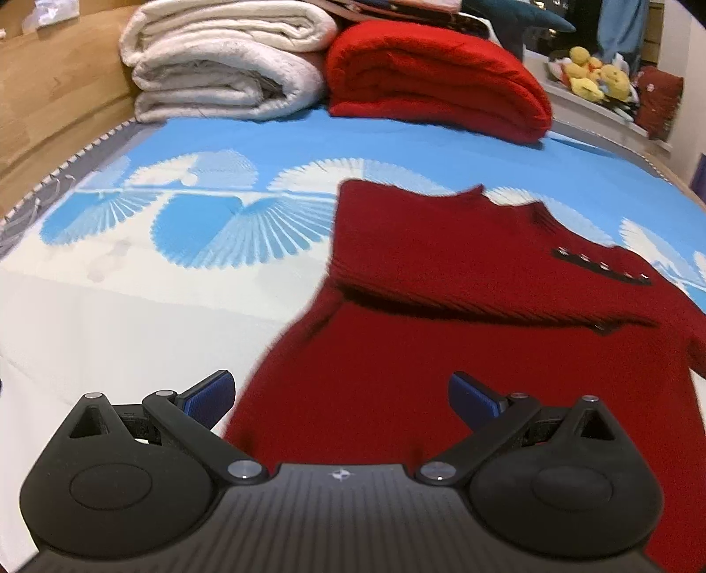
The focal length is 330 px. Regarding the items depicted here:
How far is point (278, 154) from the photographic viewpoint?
49.7 cm

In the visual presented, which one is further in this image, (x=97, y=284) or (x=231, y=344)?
(x=97, y=284)

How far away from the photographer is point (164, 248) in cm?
32.7

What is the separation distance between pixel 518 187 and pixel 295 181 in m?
0.361

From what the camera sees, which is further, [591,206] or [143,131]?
[143,131]

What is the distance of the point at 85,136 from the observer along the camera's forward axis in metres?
0.552

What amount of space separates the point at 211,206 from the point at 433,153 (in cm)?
38.7

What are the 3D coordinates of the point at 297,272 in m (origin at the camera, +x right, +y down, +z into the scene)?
(-0.043, -0.022, 0.305)

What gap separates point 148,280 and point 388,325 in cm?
23.9

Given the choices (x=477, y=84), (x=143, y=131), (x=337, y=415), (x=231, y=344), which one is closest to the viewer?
(x=337, y=415)

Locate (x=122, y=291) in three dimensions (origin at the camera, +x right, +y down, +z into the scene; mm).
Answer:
(-226, -5, 281)

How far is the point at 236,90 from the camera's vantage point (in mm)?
602

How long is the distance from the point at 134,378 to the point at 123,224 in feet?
0.825

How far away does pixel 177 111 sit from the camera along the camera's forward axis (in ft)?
2.110

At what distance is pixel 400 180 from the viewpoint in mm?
449

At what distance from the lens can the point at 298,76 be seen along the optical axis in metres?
0.556

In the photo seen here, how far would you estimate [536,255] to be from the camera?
316mm

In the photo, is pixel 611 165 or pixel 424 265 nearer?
pixel 424 265

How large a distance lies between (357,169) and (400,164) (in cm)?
7.6

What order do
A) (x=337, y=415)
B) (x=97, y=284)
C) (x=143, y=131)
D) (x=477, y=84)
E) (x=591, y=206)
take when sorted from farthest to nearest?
(x=143, y=131) > (x=477, y=84) > (x=591, y=206) > (x=97, y=284) > (x=337, y=415)

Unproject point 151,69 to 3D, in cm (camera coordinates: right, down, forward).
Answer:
(-46.7, -55.1, 55.1)

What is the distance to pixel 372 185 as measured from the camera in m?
0.364

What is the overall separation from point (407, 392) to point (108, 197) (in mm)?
521
